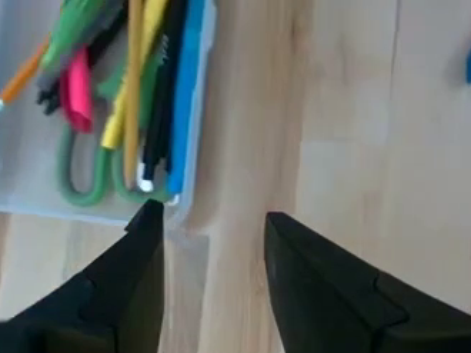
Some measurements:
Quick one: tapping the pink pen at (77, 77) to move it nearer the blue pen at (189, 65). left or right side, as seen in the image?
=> left
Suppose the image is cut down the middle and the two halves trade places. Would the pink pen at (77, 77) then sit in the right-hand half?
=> yes
